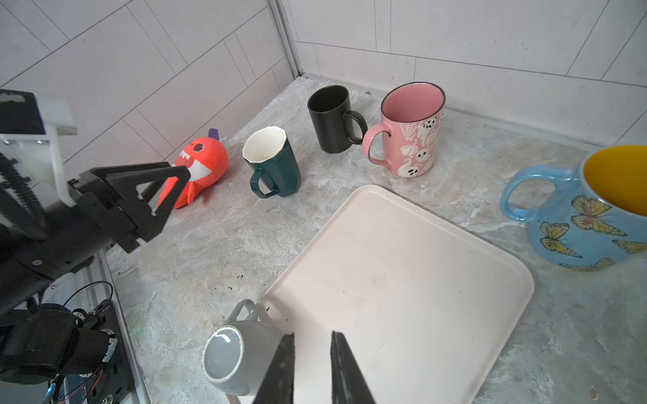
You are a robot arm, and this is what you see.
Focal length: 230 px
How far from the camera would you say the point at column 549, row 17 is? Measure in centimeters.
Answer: Depth: 30.3 cm.
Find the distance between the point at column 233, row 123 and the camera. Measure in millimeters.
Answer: Close to 713 mm.
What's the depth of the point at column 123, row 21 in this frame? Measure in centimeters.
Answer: The point at column 123, row 21 sits about 47.0 cm away.
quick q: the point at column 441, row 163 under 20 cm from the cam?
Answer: no
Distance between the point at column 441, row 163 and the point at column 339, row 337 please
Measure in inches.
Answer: Somewhere around 16.5 in.
